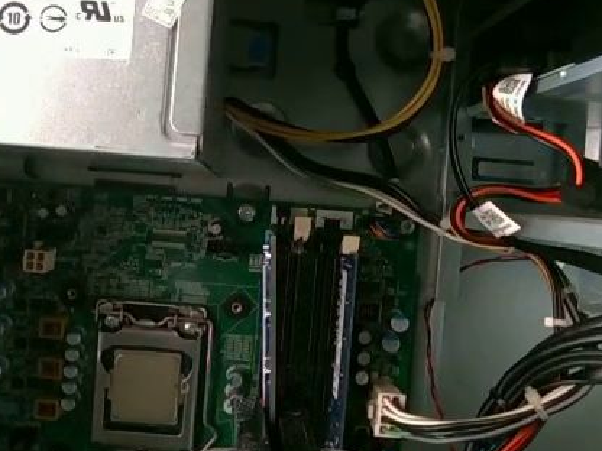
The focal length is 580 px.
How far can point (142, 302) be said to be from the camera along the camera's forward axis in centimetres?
25.3

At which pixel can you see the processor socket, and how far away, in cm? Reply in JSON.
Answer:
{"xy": [148, 391], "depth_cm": 25.2}

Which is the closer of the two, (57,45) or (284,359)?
(57,45)

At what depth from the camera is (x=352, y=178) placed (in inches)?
10.35

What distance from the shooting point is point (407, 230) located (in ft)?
0.871

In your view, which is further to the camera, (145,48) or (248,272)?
(248,272)

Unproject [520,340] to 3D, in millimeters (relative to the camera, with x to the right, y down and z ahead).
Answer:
(105, 55, 292)

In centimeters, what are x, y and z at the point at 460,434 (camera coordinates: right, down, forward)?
(5.9, 7.8, 22.6)

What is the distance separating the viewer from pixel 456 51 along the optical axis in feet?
0.883

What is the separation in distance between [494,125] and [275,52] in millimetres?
107

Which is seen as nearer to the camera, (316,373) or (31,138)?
(31,138)

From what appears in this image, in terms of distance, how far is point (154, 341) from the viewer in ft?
0.828

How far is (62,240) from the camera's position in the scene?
9.80 inches

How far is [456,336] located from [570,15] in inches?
6.06

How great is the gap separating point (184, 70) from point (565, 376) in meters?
0.182

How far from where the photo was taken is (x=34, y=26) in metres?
0.111

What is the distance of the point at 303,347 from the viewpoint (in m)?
0.255
